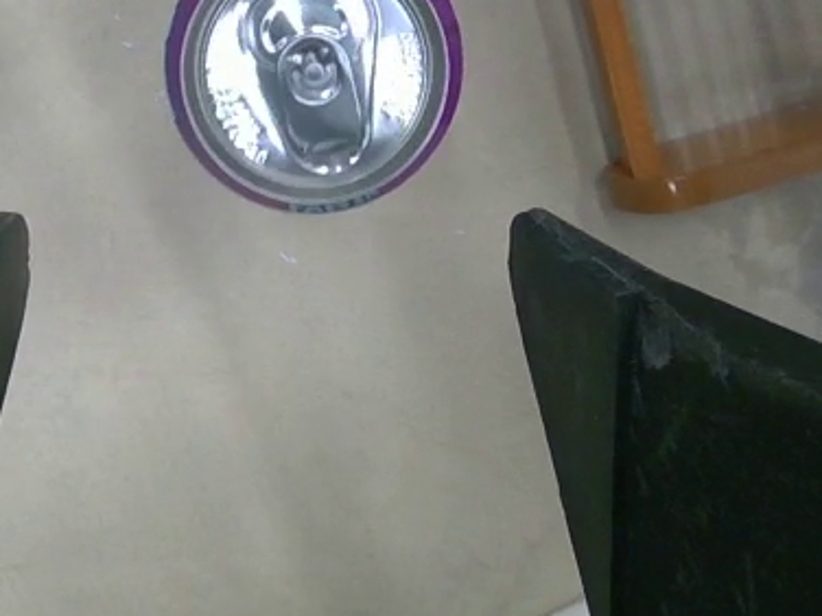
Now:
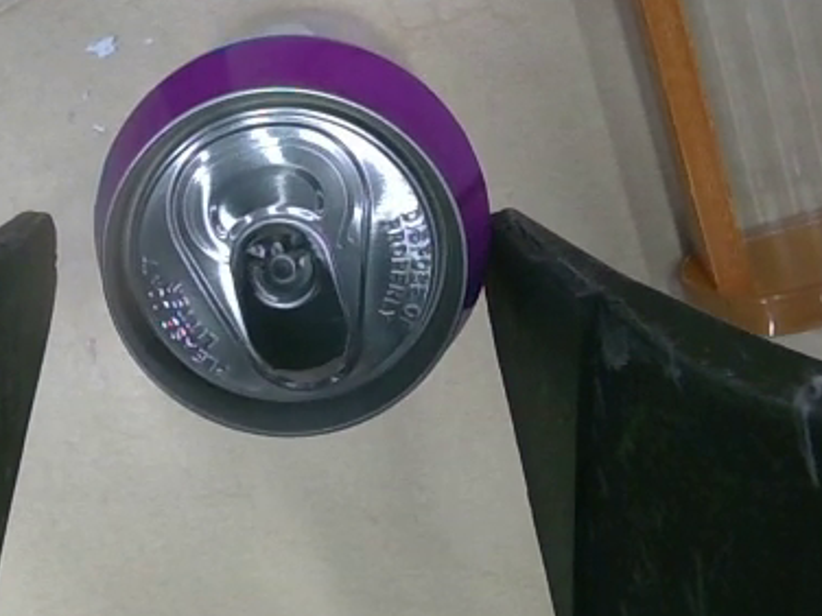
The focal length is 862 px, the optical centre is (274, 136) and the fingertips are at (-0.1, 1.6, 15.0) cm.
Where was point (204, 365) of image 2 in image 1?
[252, 152]
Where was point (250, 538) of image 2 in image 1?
[242, 412]
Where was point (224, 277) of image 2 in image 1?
[271, 83]
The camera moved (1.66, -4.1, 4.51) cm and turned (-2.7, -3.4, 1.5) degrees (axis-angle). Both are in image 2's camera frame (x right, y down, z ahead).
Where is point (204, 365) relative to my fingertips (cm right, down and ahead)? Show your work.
Match in image 1: (252, 152)
Lens distortion: small
Without the rotation = (252, 152) rotated by (2.7, 3.4, -1.5) degrees = (303, 111)
Shift in y = 111 - 365 = -254 px
Pixels from centre = 111 - 136 = -25 px
Depth = (focal length * move down - pixels from centre * move ahead) / shift = (862 * (-4.1) - (-25) * 4.51) / (-254) = (-3534.2 - (-112.75)) / (-254) = -3421.45 / (-254) = 13.5 cm
Right of the camera = (x - centre x) * depth / focal length = (204 - 274) * 13.5 / 862 = -1.1 cm
Down from the camera = (y - centre y) * depth / focal length = (365 - 136) * 13.5 / 862 = 3.6 cm
Offset = (right, down, depth) - fingertips = (-1.1, 3.6, 13.5) - (-0.1, 1.6, 15.0) = (-1.0, 2.0, -1.5) cm
If I closed now, would that point be between the fingertips? yes
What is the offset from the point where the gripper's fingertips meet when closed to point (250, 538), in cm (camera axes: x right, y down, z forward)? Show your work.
Match in image 1: (242, 412)
Lens distortion: small
Without the rotation = (242, 412) rotated by (2.7, 3.4, -1.5) degrees = (300, 368)
Shift in y = 368 - 538 = -170 px
Pixels from centre = 368 - 136 = 232 px
Depth = (focal length * move down - pixels from centre * move ahead) / shift = (862 * (-4.1) - 232 * 4.51) / (-170) = (-3534.2 - 1046.32) / (-170) = -4580.52 / (-170) = 26.9 cm
Right of the camera ≈ -0.8 cm
Down from the camera ≈ 12.7 cm
Offset = (right, down, depth) - fingertips = (-0.8, 12.7, 26.9) - (-0.1, 1.6, 15.0) = (-0.7, 11.1, 11.9) cm
If I closed now, would that point be between the fingertips? no
